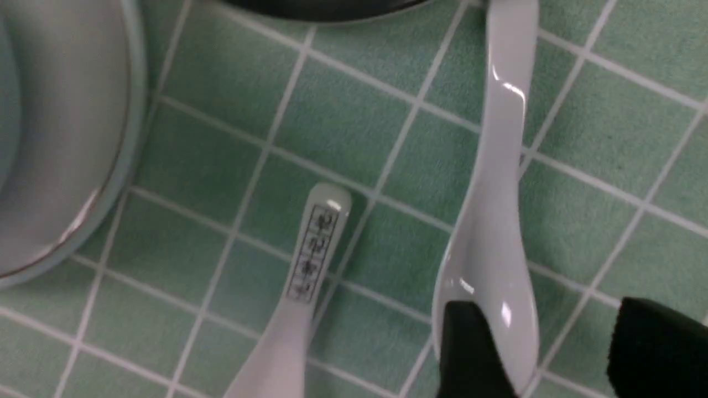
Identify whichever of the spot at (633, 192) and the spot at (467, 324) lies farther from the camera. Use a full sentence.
Out of the spot at (633, 192) and the spot at (467, 324), the one further from the camera is the spot at (633, 192).
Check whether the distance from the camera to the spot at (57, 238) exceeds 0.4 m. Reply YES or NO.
NO
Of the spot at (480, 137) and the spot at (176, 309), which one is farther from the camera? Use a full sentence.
Of the spot at (176, 309) and the spot at (480, 137), the more remote from the camera is the spot at (176, 309).
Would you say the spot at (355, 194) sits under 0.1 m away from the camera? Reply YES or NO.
NO
